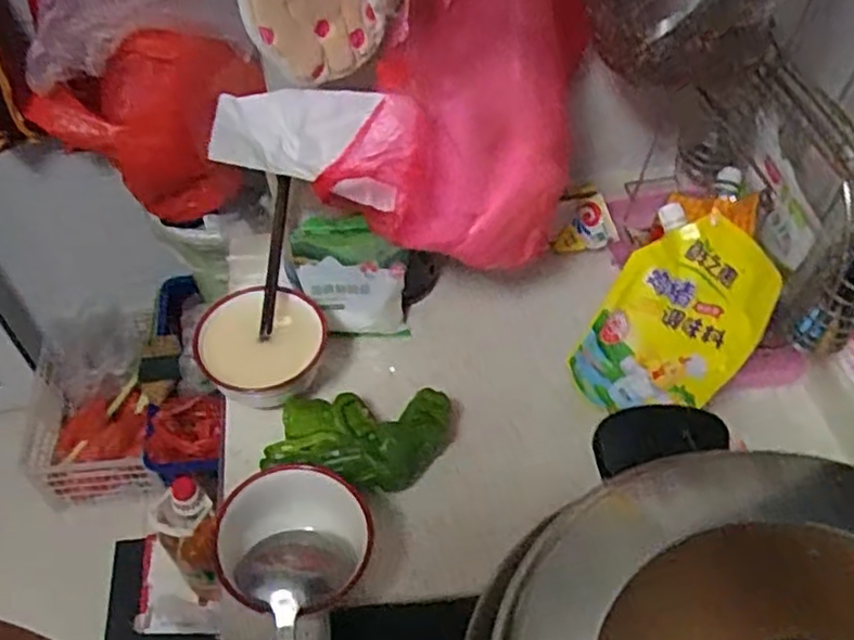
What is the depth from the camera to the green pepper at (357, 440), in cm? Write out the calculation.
Edge pixels: (265, 447), (454, 436)
Physical span across the line of sight ~ 18.2 cm
Span in pixels = sqrt((454 - 265)**2 + (447 - 436)**2) = 189 px
Focal length ~ 740 px
Depth = focal length * physical span / span in pixels = 740 * 18.2 / 189 = 71.3 cm
